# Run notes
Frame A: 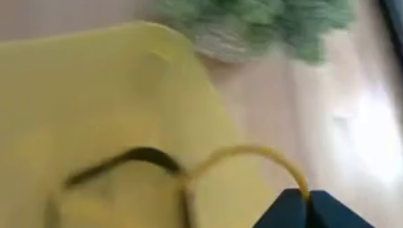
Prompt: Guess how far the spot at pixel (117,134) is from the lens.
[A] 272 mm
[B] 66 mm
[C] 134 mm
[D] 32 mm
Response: [A]

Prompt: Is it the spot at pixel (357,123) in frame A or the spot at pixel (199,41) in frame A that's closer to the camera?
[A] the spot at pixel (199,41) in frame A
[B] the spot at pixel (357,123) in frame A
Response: [A]

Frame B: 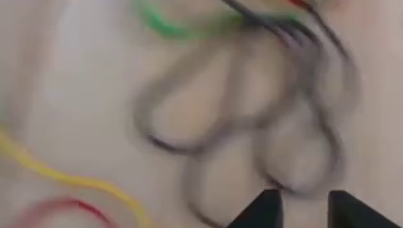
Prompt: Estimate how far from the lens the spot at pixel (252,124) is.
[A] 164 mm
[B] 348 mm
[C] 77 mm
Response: [A]

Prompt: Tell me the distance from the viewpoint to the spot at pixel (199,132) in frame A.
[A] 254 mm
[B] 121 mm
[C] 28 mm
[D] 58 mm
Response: [A]

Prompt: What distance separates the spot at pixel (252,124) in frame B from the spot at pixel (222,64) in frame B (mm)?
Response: 26 mm

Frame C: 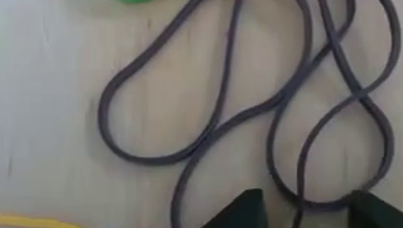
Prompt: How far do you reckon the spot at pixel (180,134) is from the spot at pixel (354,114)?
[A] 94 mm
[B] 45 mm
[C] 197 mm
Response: [B]

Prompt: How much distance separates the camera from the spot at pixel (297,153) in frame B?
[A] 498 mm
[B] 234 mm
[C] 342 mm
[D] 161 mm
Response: [D]

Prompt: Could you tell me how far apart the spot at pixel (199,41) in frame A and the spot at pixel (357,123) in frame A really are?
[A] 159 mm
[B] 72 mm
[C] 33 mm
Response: [A]

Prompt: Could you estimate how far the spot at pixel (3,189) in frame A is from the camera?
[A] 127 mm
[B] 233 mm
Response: [B]

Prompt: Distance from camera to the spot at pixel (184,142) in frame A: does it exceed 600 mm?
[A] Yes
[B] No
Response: [B]

